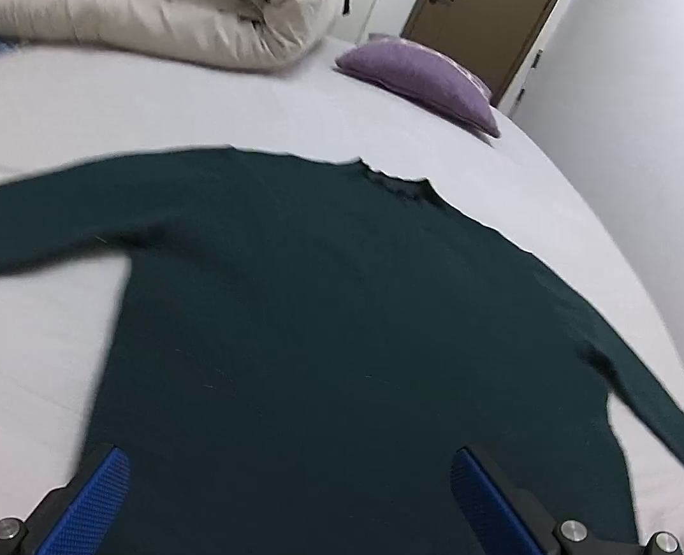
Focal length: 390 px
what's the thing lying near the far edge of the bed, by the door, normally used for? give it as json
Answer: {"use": "resting your head or leaning on"}
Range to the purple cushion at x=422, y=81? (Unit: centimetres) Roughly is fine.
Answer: 85 cm.
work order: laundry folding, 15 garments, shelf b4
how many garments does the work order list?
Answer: 15 garments
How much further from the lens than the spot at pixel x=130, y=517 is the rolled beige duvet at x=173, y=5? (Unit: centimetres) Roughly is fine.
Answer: 42 cm.
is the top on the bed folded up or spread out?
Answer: it's spread out flat with its sleeves out to the sides.
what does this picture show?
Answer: a gripper's view of a dark long-sleeved top laid out on a white bed, with bedding and a cushion behind it and a door in the background.
